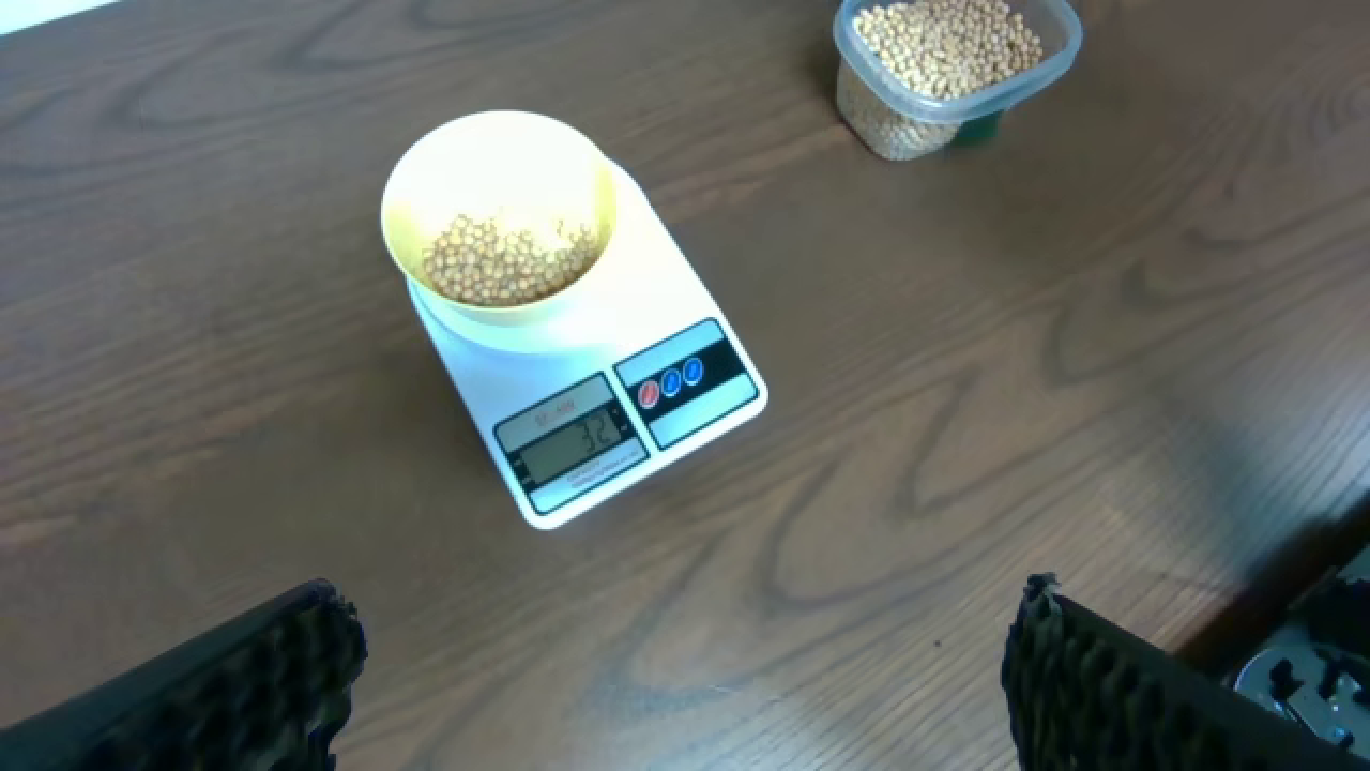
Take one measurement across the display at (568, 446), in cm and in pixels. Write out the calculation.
Physical size ~ 5.2 cm
Edge pixels: (526, 468), (614, 423)
Size in the image = sqrt((614 - 526)**2 + (468 - 423)**2) = 99 px
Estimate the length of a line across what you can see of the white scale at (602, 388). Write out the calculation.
Physical size ~ 14.9 cm
Edge pixels: (470, 410), (700, 283)
Size in the image = sqrt((700 - 470)**2 + (410 - 283)**2) = 263 px
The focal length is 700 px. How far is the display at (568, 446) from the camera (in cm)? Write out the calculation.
Distance from the camera = focal length * physical size / size in the image = 700 * 5.2 / 99 = 36.8 cm
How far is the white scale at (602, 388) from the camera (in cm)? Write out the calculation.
Distance from the camera = focal length * physical size / size in the image = 700 * 14.9 / 263 = 39.7 cm
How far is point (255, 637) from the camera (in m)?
0.077
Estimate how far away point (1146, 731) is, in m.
0.070
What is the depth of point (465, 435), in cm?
38.7
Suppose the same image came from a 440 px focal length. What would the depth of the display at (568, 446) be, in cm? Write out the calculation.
Distance from the camera = focal length * physical size / size in the image = 440 * 5.2 / 99 = 23.1 cm
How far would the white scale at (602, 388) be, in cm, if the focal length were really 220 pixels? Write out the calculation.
Distance from the camera = focal length * physical size / size in the image = 220 * 14.9 / 263 = 12.5 cm
